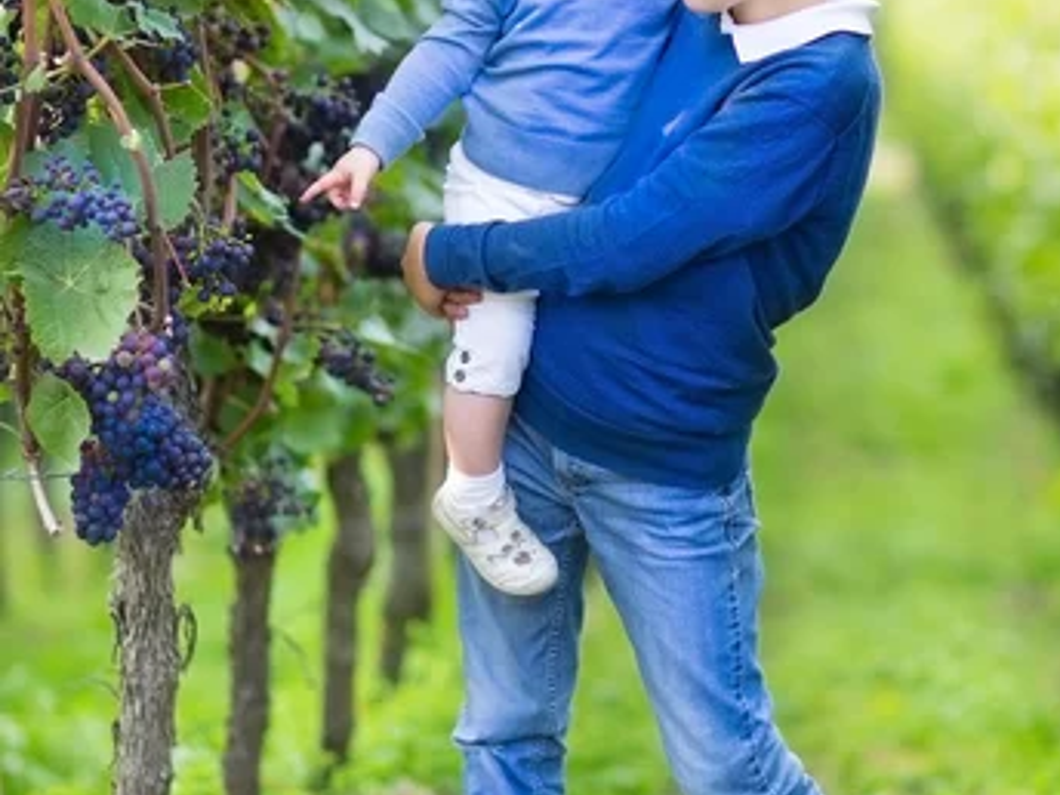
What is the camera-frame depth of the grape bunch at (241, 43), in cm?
468.4
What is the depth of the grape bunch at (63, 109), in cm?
416.0
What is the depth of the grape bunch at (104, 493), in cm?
408.2
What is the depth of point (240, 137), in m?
4.570
